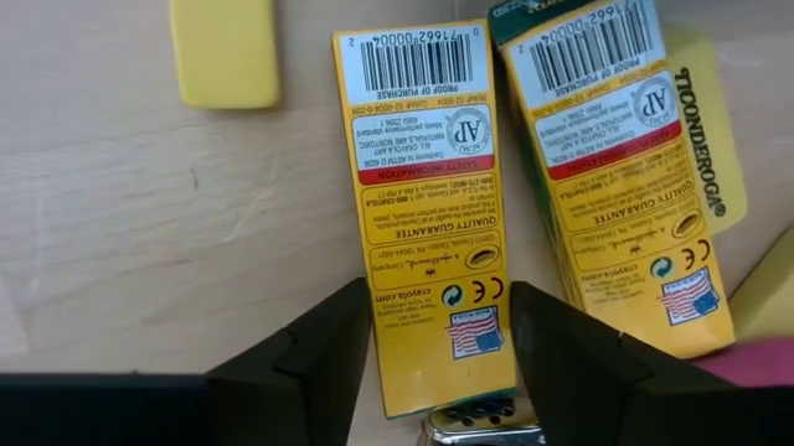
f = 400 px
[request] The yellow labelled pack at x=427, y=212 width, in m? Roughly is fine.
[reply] Roughly 0.03 meters.
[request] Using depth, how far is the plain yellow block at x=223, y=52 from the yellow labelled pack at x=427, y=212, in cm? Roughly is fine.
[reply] Roughly 6 centimeters in a straight line.
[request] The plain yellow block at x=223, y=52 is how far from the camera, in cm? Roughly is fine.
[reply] 9 centimeters, roughly.
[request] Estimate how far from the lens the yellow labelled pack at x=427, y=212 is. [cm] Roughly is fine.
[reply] About 9 centimeters.
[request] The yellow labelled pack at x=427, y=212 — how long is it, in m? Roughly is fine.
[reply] 0.09 meters, roughly.
